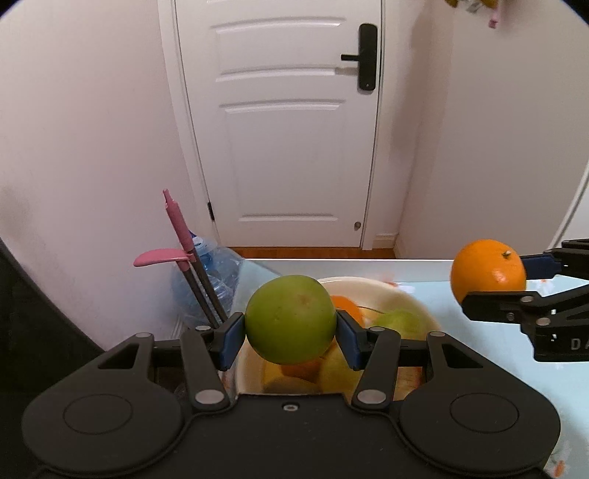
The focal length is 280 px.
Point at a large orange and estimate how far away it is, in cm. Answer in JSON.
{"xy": [485, 265], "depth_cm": 13.7}
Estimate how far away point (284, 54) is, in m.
0.799
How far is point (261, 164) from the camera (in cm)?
113.0
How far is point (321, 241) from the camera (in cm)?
143.9
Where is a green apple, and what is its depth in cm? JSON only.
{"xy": [404, 321], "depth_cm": 22.1}
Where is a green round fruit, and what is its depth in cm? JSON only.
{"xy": [291, 311], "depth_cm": 12.4}
